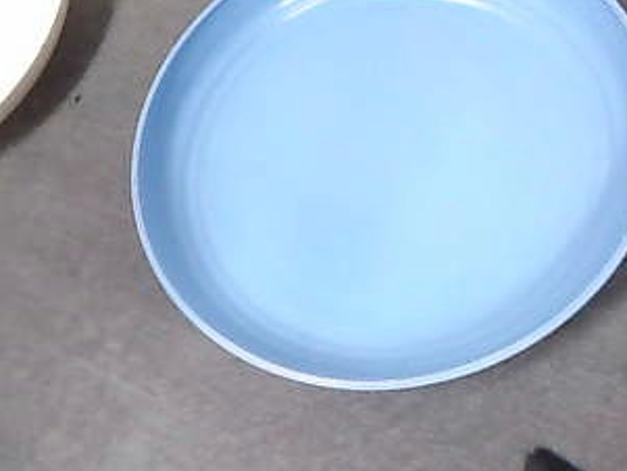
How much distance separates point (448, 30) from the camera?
1.296ft

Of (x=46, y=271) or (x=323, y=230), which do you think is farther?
(x=46, y=271)

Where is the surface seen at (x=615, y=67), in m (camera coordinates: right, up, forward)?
(0.112, 0.062, 0.360)

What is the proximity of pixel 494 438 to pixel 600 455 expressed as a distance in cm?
3.5

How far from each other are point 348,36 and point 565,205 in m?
0.117

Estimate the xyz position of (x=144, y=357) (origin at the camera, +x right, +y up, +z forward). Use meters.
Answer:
(-0.068, -0.049, 0.372)

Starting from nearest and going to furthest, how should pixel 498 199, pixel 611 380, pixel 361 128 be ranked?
pixel 611 380 < pixel 498 199 < pixel 361 128

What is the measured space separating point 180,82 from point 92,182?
60 mm

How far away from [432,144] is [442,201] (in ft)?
0.083

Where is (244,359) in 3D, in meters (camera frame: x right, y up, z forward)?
(-0.027, -0.048, 0.363)

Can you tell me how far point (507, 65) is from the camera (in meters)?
0.383

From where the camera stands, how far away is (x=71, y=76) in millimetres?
438

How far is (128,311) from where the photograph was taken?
1.253 feet

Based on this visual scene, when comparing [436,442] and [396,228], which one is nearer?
[436,442]

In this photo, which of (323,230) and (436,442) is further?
(323,230)

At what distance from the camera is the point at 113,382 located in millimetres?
370

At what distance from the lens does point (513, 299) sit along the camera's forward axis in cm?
34.2

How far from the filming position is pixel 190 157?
393 mm

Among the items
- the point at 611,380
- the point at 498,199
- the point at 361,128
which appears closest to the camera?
the point at 611,380

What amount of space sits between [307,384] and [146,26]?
193 mm

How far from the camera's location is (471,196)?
36.6 centimetres

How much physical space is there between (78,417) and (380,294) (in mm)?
129

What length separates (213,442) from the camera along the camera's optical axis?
352 millimetres
